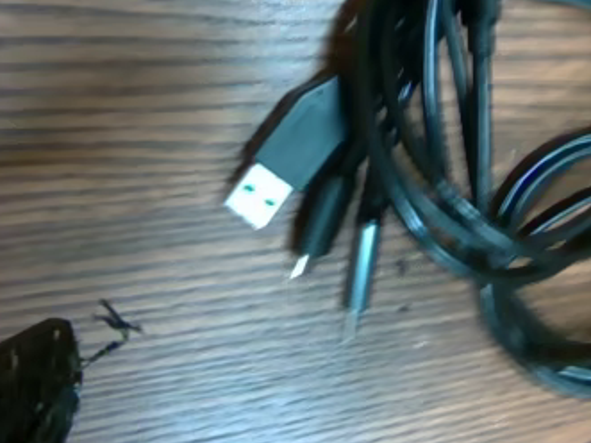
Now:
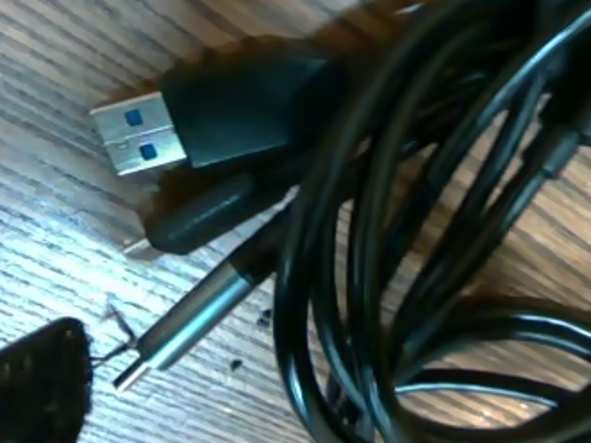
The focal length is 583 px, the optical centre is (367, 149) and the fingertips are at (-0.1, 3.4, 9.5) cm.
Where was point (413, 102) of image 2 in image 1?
[391, 72]
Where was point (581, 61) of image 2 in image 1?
out of view
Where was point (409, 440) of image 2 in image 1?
[534, 250]
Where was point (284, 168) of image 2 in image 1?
[350, 155]
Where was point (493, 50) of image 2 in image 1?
[413, 12]
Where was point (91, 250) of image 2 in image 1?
[272, 294]
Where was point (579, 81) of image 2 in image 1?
out of view
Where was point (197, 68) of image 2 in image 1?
[260, 138]
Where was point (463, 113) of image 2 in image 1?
[421, 58]
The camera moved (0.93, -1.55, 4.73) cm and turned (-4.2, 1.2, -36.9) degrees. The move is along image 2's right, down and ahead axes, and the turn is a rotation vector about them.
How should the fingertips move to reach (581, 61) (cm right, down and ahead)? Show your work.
In image 1: out of view, so can't triangulate
Depth ≈ 9.1 cm
Right of the camera = (x - centre x) × depth / focal length = (581 - 367) × 9.1 / 583 = 3.3 cm
Down from the camera = (y - centre y) × depth / focal length = (61 - 149) × 9.1 / 583 = -1.4 cm
Offset = (right, down, depth) - fingertips = (3.3, -1.4, 9.1) - (-0.1, 3.4, 9.5) = (3.4, -4.8, -0.4) cm
Between the fingers? no
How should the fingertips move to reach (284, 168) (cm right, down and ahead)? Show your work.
In image 1: (350, 155)
Lens distortion: small
With the camera's turn undone = (350, 155) rotated by (4.2, -1.2, 36.9) degrees = (352, 100)
Parallax in x = 352 - 284 = 68 px
Pixels from centre = 352 - 367 = -15 px
Depth = (focal length × move right - pixels from centre × move ahead) / parallax = (583 × 0.93 - (-15) × 4.73) / 68 = (542.19 - (-70.95)) / 68 = 613.14 / 68 = 9.0 cm
Right of the camera = (x - centre x) × depth / focal length = (284 - 367) × 9.0 / 583 = -1.3 cm
Down from the camera = (y - centre y) × depth / focal length = (168 - 149) × 9.0 / 583 = 0.3 cm
Offset = (right, down, depth) - fingertips = (-1.3, 0.3, 9.0) - (-0.1, 3.4, 9.5) = (-1.2, -3.1, -0.5) cm
Between the fingers? no
